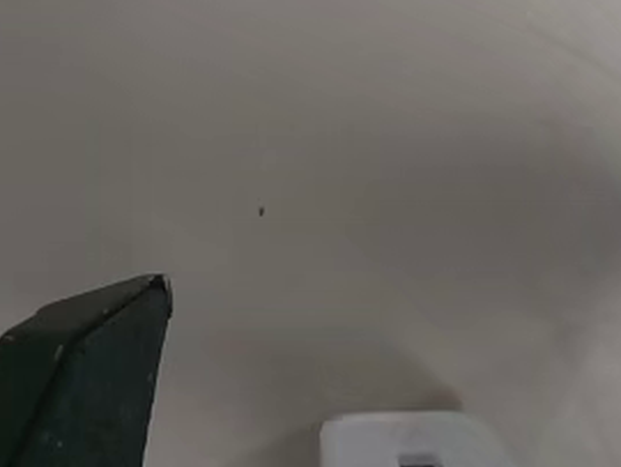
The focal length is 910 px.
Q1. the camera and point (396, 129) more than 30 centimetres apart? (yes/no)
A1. no

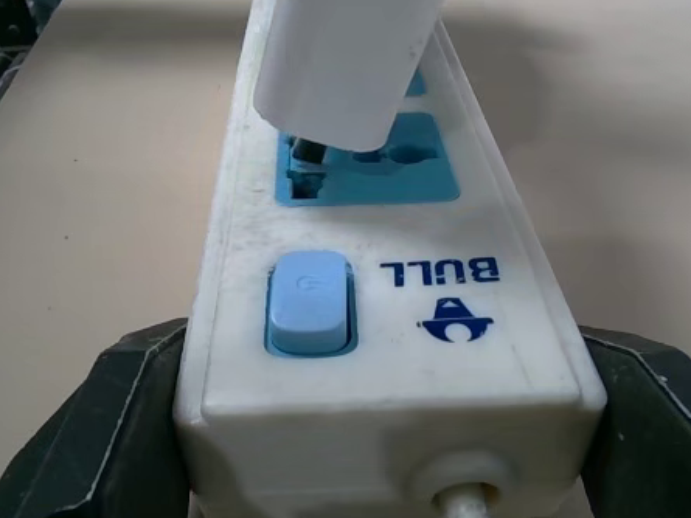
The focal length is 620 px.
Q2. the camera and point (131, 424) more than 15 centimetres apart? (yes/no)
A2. no

